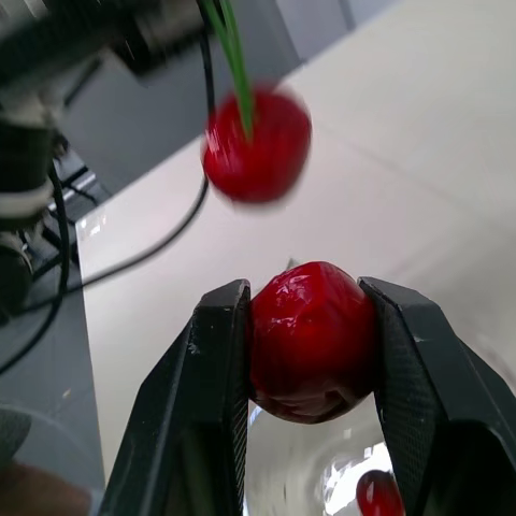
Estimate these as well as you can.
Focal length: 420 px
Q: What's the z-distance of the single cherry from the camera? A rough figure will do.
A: 8 centimeters
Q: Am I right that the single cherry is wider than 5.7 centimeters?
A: no
